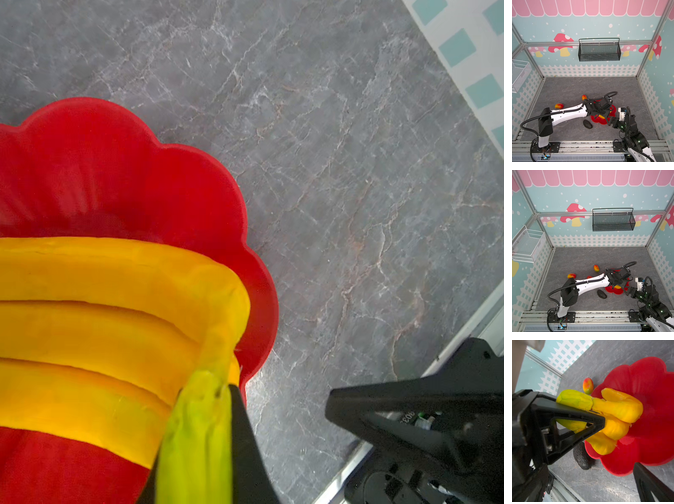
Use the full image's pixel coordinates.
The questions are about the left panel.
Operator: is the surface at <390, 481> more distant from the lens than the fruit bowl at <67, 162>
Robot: yes
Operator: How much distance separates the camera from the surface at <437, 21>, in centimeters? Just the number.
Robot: 38.4
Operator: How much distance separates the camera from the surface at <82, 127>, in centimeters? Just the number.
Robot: 16.8
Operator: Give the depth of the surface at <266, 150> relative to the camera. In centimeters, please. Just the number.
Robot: 26.9
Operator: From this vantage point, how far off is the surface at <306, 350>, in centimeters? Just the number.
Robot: 26.5
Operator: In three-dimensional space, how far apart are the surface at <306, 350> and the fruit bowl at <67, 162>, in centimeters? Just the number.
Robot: 24.2
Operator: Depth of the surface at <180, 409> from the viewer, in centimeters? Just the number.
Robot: 7.4
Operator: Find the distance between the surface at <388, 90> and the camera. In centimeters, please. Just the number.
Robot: 32.7
